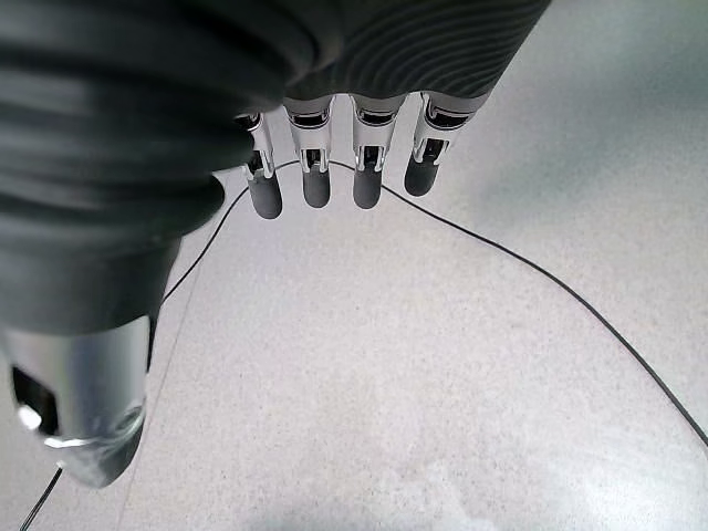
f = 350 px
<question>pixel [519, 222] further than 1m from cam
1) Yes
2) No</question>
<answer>2</answer>
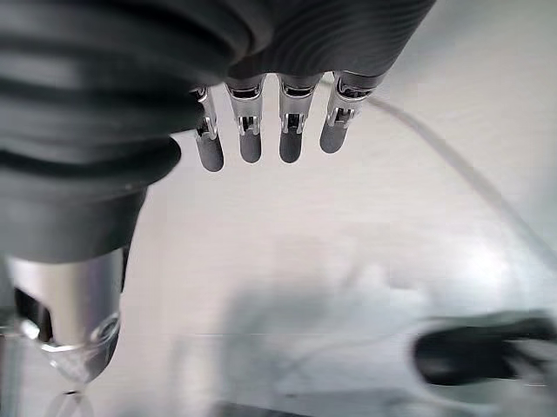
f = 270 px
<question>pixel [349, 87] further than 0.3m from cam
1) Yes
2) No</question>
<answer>2</answer>
